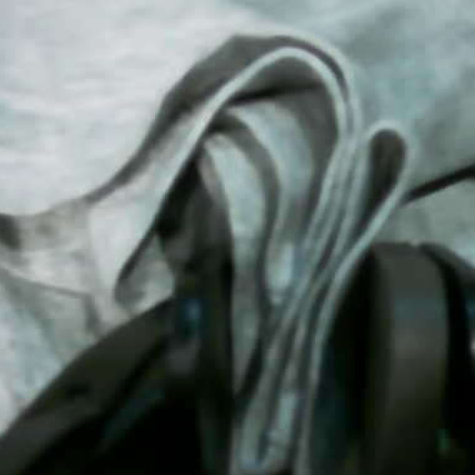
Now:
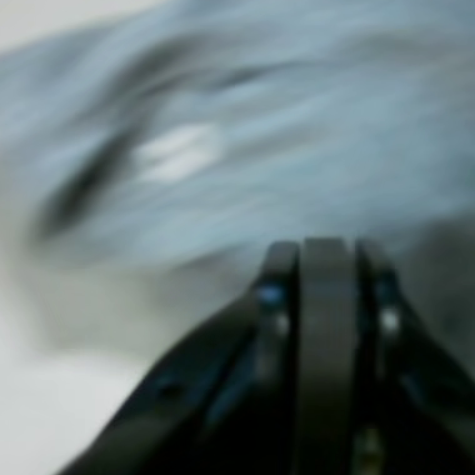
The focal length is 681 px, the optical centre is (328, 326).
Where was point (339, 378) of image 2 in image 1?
on the gripper
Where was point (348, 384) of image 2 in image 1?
on the gripper
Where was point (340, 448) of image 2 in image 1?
on the gripper
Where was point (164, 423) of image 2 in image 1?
on the gripper
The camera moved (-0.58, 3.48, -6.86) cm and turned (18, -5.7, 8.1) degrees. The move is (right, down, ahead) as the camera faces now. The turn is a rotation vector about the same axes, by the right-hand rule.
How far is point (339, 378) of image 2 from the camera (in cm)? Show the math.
Match in image 1: it moves with the camera, so can't triangulate
Depth by eye ≈ 9.5 cm
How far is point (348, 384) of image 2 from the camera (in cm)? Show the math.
Match in image 1: it moves with the camera, so can't triangulate
Depth by eye ≈ 9.5 cm
